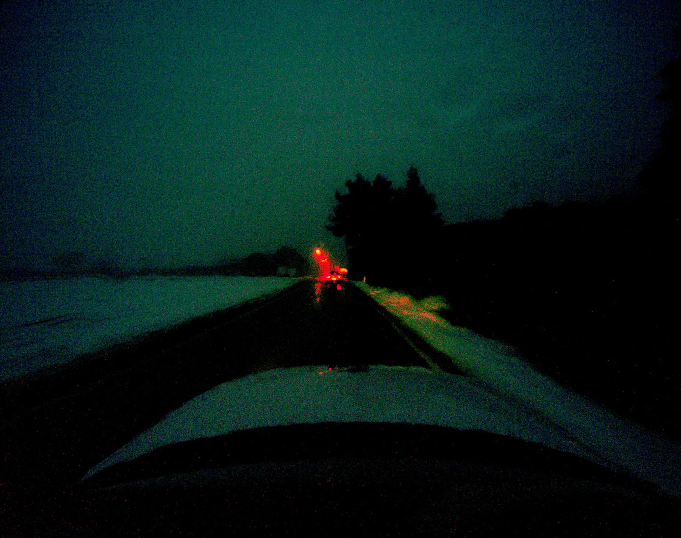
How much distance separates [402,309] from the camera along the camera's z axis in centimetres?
951

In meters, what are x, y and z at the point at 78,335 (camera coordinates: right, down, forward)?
(-7.14, 1.80, 6.81)

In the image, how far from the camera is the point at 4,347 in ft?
18.8

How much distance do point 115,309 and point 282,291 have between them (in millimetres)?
8808

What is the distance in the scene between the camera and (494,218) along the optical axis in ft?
29.1

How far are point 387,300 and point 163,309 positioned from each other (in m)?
9.61

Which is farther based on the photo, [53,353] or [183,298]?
[183,298]

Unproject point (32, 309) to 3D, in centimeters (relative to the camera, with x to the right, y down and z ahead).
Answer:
(-1231, 162, 1004)

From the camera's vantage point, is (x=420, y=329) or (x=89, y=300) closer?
(x=420, y=329)

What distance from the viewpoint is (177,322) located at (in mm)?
7196

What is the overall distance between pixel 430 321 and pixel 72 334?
32.8 ft

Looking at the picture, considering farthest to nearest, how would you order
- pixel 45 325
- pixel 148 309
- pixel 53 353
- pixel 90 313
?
pixel 148 309 > pixel 90 313 > pixel 45 325 > pixel 53 353

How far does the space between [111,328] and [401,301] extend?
33.6 ft

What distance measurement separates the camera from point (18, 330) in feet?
22.1

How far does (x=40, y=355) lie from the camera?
4.60m

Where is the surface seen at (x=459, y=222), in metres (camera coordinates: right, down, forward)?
(4.20, -1.64, 9.40)

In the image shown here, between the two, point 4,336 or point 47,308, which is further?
point 47,308

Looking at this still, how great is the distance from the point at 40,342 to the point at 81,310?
13.6ft

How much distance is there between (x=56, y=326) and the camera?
7248 mm

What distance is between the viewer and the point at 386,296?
14.0 meters

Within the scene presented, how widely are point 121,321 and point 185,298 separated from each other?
502 cm

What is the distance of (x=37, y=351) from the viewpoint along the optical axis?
547 centimetres

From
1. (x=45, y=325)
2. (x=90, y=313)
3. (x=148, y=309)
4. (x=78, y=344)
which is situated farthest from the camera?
(x=148, y=309)
